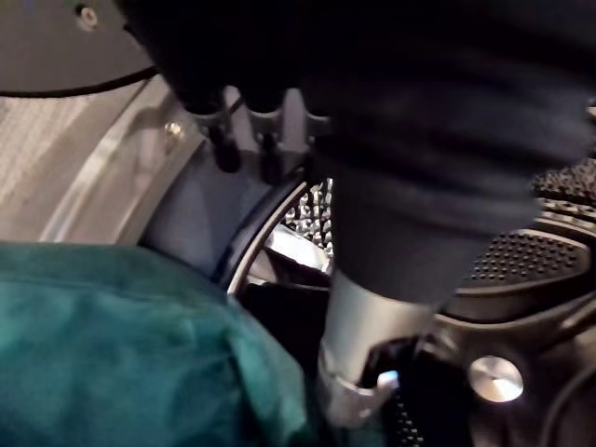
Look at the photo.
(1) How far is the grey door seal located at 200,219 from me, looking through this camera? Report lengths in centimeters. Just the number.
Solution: 14.5
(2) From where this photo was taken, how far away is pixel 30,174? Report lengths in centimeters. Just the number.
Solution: 13.7
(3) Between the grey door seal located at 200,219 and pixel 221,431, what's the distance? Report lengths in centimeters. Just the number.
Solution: 9.6
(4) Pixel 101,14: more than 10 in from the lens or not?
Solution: No.
